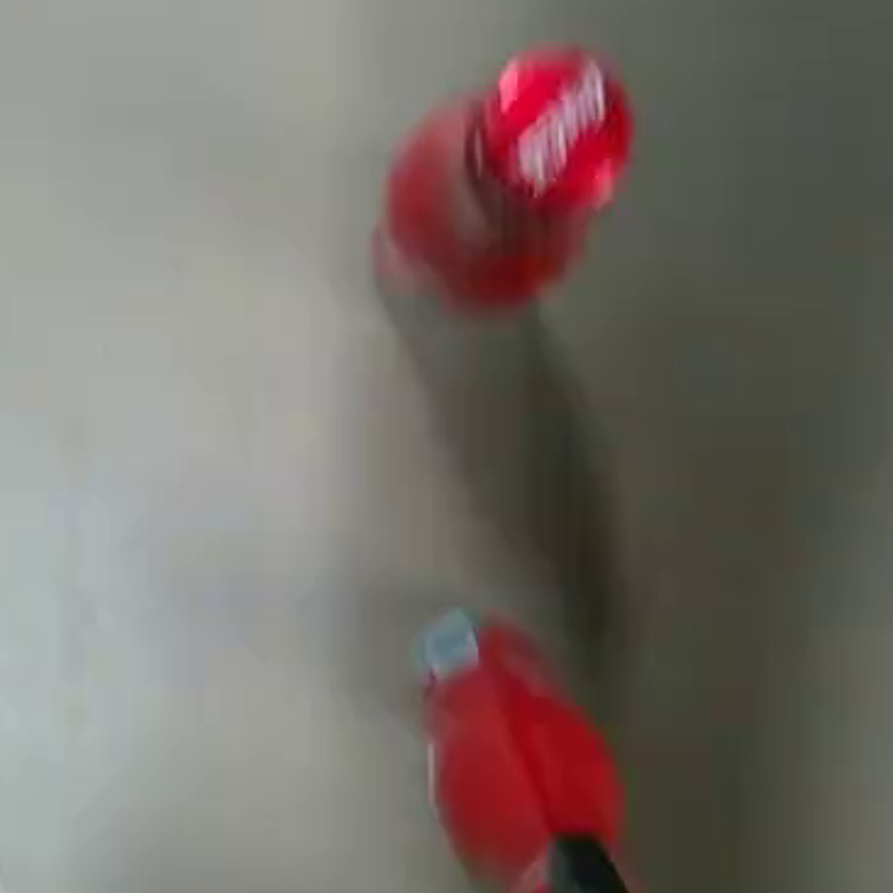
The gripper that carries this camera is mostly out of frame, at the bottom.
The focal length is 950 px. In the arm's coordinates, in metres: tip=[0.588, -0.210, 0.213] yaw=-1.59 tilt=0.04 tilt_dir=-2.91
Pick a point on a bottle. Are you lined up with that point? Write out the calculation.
Bottle: pixel (498, 181)
Where the gripper would land: (307, 580)
Error right in the image: about 0.040 m
Error up in the image: about 0.111 m
Image right, in the arm's axes = (cos(yaw), sin(yaw)) = (cos(-1.59), sin(-1.59)) = (-0.019, -1.000)
Image up, in the arm's axes = (-sin(yaw), cos(yaw)) = (1.000, -0.019)
Move = error right * image right + error up * image up = 0.040 * (-0.019, -1.000) + 0.111 * (1.000, -0.019) = (0.110, -0.042) m
Goal = tip + move = (0.588, -0.210) + (0.110, -0.042) = (0.698, -0.252) m
Length of the move = sqrt(0.110^2 + (-0.042)^2) = 0.118 m
Lined up (within 0.02 m)? 0.118 >= 0.02, so no
